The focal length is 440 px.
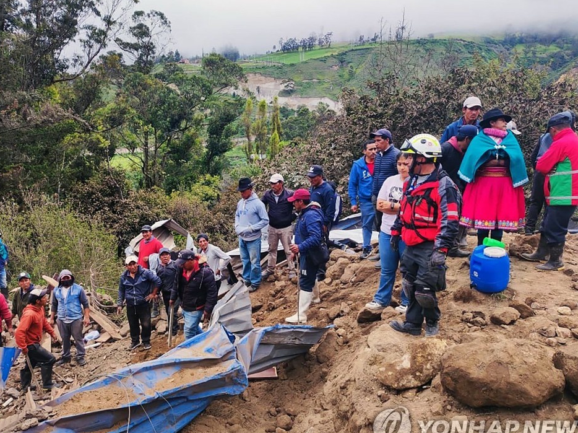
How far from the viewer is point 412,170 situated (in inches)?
155

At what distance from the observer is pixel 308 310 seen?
5.93m

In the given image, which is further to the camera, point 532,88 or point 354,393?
point 532,88

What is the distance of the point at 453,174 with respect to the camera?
5.35 m

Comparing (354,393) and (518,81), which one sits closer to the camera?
(354,393)

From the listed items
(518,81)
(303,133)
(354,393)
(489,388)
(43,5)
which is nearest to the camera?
(489,388)

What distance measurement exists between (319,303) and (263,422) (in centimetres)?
226

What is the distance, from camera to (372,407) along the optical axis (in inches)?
136

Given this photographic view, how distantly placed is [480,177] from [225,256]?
4.32 m

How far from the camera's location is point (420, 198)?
153 inches

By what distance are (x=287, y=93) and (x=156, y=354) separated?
7677 centimetres

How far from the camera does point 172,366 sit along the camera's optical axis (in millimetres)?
3737

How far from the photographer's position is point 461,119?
5.48 m

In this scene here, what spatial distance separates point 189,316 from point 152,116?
23.9 m

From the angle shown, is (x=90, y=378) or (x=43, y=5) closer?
(x=90, y=378)

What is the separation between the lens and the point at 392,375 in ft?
11.5

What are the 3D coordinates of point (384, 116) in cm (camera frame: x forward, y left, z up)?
(1193, -255, 267)

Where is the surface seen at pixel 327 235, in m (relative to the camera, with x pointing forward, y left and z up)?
(6.56, -0.56, -0.28)

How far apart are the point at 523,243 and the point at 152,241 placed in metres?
5.82

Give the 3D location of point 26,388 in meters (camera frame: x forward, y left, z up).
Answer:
(5.99, 3.61, -2.36)

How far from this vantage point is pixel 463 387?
2.88 metres

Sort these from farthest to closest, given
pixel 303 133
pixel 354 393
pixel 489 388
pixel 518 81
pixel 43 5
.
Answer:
pixel 303 133 → pixel 43 5 → pixel 518 81 → pixel 354 393 → pixel 489 388

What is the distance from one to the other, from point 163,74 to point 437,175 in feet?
103
